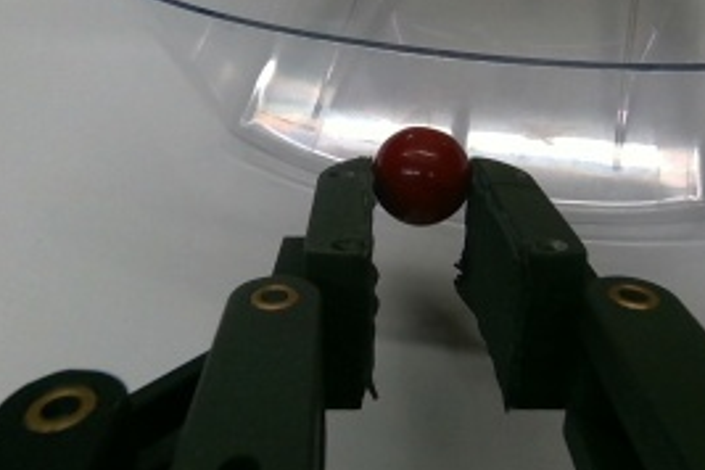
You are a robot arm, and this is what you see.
narrower than 3.4 centimetres, the small glossy red ball seen at (421, 172)?
Yes
Depth reading at the small glossy red ball seen at (421, 172)? Roughly is fine. Don't use digits.
Nine centimetres
